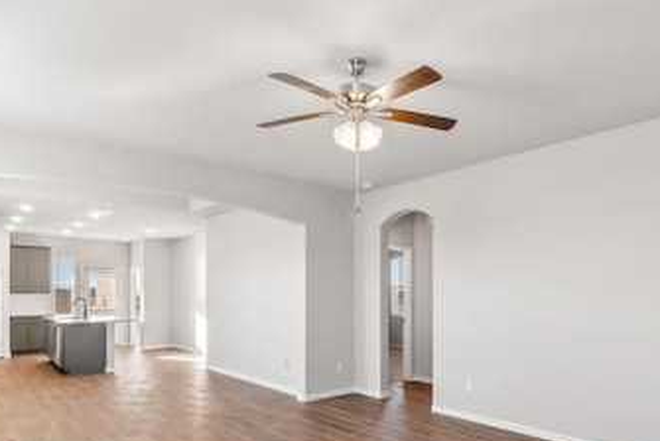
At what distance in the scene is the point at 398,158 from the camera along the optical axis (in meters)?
4.83

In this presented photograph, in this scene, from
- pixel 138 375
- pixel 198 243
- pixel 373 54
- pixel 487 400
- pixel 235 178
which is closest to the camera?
pixel 373 54

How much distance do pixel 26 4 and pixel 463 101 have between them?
2546mm

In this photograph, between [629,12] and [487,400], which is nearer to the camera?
[629,12]

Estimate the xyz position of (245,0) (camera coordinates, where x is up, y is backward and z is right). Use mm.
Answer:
(997, -2436, -371)

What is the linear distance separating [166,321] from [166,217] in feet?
13.2

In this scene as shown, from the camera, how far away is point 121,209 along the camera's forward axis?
8.19 metres

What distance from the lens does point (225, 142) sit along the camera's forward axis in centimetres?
451

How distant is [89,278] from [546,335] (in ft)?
36.3

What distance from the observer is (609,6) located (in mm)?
2297

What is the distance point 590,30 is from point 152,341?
11140 millimetres

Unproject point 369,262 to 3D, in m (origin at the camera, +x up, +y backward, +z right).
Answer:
(-0.62, -6.19, 0.57)

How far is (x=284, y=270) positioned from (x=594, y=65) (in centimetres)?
457

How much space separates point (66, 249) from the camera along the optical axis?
1163 centimetres

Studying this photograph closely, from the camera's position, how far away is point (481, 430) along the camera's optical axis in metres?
4.28

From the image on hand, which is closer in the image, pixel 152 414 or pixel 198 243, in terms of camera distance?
pixel 152 414

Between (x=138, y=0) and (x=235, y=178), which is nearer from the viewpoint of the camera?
(x=138, y=0)

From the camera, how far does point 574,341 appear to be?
387 cm

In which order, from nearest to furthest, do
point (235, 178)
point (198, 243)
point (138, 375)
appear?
point (235, 178) < point (138, 375) < point (198, 243)

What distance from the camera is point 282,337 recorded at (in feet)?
20.9

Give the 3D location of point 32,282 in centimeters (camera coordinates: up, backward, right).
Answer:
(-154, -1111, -654)

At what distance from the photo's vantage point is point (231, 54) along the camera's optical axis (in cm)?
292

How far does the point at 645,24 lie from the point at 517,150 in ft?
6.94
